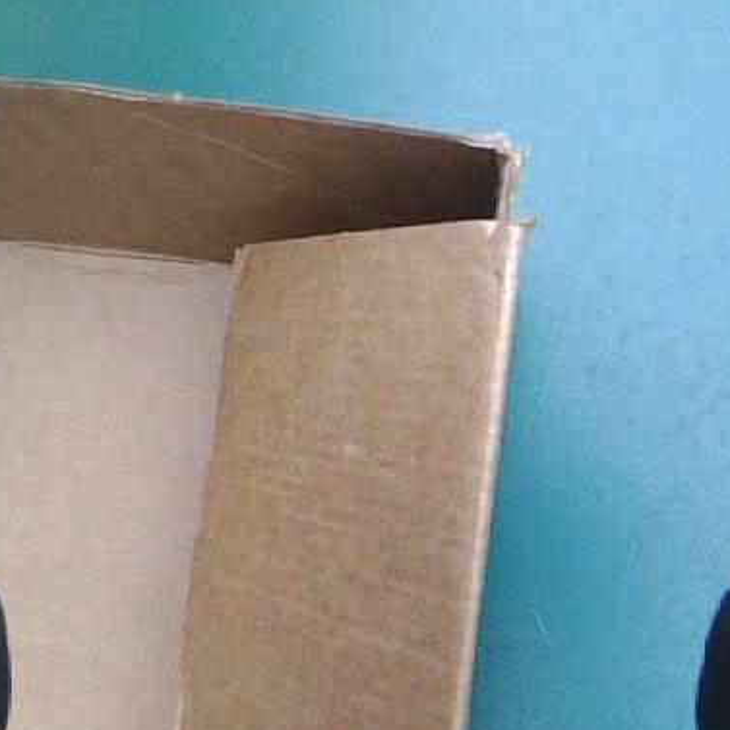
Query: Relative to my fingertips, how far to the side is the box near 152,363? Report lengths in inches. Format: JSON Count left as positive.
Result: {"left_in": 2.5}
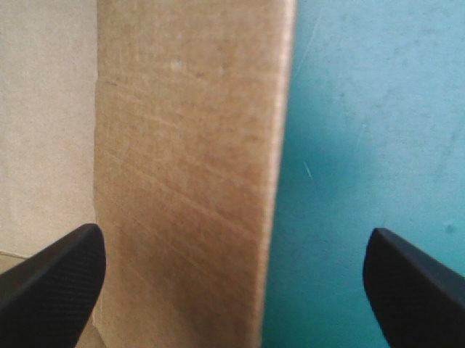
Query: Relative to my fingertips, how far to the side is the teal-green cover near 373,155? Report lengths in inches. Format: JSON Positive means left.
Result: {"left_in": -2.8}
